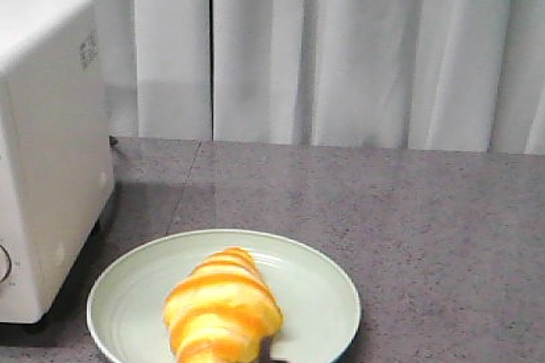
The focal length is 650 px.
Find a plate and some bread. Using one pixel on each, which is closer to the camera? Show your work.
Plate: at (317, 300), depth ≈ 49.9 cm
Bread: at (221, 313), depth ≈ 42.8 cm
Compare the depths: 42.8 < 49.9
Closer: bread
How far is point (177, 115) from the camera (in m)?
0.791
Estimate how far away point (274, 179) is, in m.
0.709
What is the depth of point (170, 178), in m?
0.709
